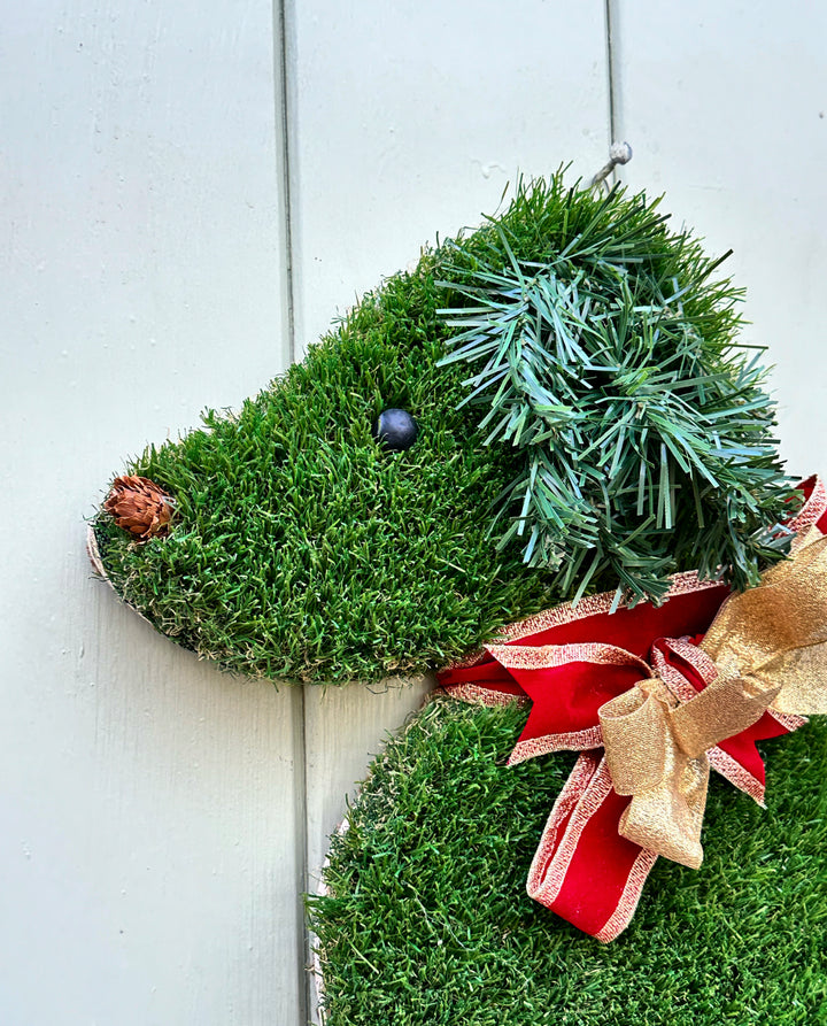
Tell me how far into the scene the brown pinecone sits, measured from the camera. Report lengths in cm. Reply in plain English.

The depth is 73.9 centimetres.

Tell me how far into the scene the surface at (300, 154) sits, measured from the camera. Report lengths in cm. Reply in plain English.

The depth is 84.6 centimetres.

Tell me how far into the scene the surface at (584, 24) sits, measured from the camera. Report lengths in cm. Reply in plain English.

The depth is 92.1 centimetres.

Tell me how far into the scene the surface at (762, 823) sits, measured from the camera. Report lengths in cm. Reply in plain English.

The depth is 82.4 centimetres.

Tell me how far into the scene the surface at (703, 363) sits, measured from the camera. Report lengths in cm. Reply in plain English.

The depth is 80.9 centimetres.

